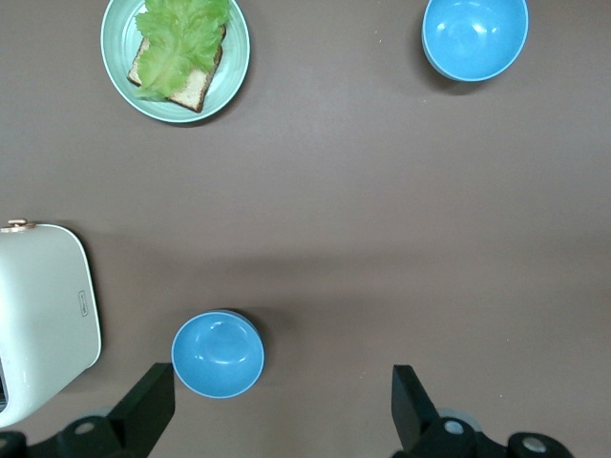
How far from the camera would you say the spot at (x=138, y=228) is? -> It's roughly 56.3 cm from the lens.
please estimate depth for the spot at (x=570, y=157) -> 54.6 cm.
What is the depth value of the spot at (x=90, y=241)? -> Depth: 56.6 cm.
Distance of the spot at (x=90, y=241) relative to the spot at (x=107, y=240)? -> It comes to 2.7 cm.
Give me the depth of the spot at (x=128, y=46). -> It's about 50.5 cm away.
If I drew a straight line from the spot at (x=570, y=157) to the spot at (x=375, y=274), how long would it be? -> I get 33.7 cm.
If I drew a straight line from the spot at (x=128, y=46) to the spot at (x=229, y=173), how long would it be? -> Straight line: 21.8 cm.
